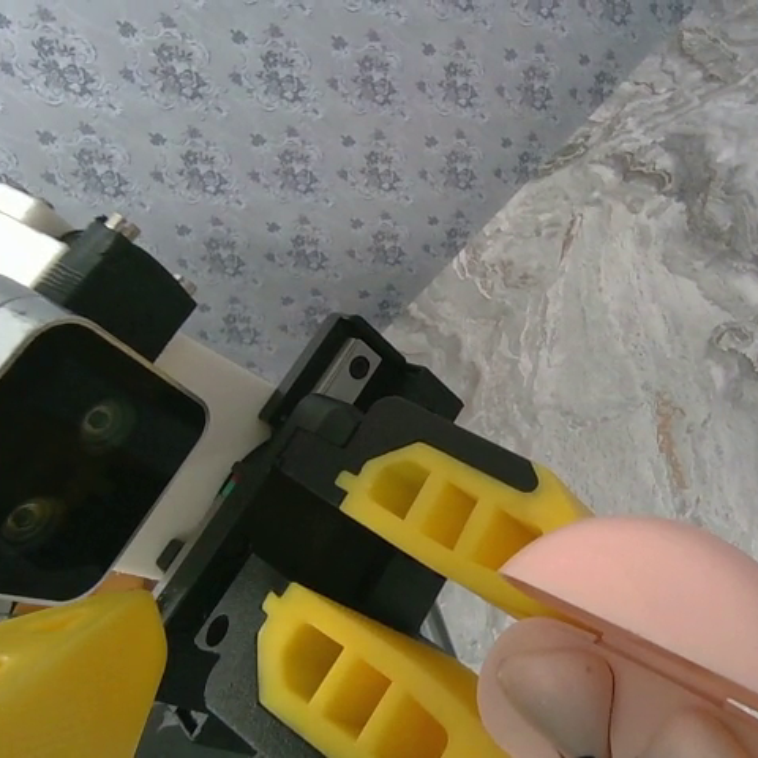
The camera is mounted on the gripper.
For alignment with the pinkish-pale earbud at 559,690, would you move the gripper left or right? right
